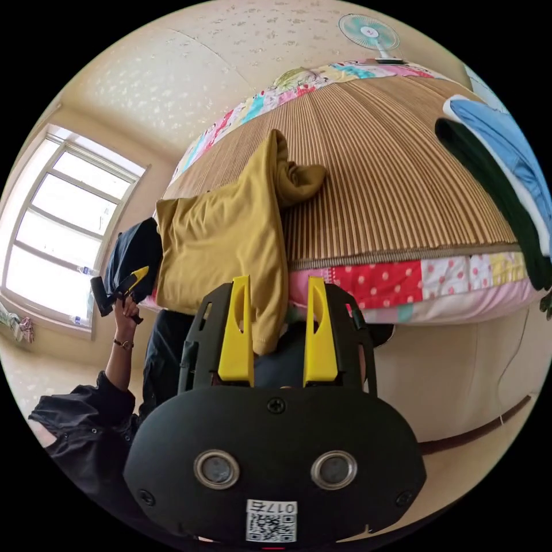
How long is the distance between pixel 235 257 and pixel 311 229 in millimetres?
143

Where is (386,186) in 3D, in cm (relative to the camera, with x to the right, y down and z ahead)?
(16.7, -14.1, 17.9)

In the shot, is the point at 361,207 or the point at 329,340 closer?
the point at 329,340

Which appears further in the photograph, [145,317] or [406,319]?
[145,317]

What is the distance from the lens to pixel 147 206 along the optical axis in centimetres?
136.2

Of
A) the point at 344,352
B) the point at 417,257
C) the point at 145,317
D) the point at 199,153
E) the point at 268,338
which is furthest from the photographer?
the point at 145,317

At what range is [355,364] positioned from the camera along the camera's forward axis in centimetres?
6.0

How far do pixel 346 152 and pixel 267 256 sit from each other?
259mm

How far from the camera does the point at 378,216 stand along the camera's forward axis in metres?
0.18

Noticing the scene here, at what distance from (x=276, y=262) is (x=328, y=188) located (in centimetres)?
15.3

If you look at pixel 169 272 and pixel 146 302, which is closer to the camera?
pixel 169 272

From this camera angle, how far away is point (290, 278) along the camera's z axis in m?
0.23

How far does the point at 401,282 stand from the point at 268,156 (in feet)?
0.81

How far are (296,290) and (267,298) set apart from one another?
0.04m

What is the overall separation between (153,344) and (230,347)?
0.66m

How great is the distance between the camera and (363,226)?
186 millimetres

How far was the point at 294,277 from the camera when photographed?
0.23 metres

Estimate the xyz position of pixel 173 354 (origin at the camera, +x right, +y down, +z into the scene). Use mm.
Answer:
(-367, 265, 473)

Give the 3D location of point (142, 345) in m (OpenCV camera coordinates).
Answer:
(-1.450, 0.704, 1.311)

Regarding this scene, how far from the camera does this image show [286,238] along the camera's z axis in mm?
245

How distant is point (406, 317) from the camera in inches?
6.26

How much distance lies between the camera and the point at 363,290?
0.18m

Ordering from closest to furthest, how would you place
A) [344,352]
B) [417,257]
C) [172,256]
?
1. [344,352]
2. [417,257]
3. [172,256]
